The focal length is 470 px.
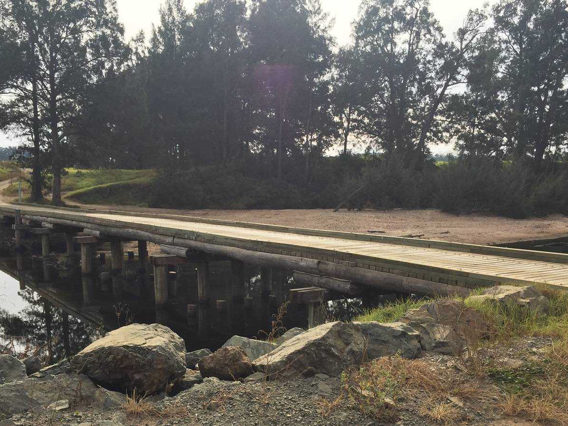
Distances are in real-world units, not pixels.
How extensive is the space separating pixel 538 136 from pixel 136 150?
32294 millimetres

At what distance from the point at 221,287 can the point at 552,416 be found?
1237 cm

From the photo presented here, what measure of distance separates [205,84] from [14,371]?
36.1 m

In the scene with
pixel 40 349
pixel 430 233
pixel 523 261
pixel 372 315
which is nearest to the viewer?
pixel 372 315

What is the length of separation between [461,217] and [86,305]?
19.7m

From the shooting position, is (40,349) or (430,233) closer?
(40,349)

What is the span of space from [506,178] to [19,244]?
26.5 meters

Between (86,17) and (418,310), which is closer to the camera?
(418,310)

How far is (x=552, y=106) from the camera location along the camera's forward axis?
39.3 m

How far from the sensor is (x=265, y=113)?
128 feet

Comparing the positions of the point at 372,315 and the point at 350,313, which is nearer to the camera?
the point at 372,315

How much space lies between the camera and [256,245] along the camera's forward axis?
10054 millimetres

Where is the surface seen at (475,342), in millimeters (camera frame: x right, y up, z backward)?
(1782, -1201, -4387)

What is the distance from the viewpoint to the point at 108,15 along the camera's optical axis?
1284 inches

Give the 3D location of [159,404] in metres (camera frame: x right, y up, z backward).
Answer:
(-1.03, -1.58, -3.93)

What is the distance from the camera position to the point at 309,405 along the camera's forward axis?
3695mm

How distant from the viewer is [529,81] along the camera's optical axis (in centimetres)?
3918

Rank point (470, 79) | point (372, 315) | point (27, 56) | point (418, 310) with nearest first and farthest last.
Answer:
1. point (418, 310)
2. point (372, 315)
3. point (27, 56)
4. point (470, 79)

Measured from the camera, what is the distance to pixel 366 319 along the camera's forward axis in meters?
6.32

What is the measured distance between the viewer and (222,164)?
129ft

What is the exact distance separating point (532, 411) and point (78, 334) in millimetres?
10436

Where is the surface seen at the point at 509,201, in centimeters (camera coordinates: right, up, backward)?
(1303, 64, -2728)

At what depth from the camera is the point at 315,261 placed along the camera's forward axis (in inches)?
341
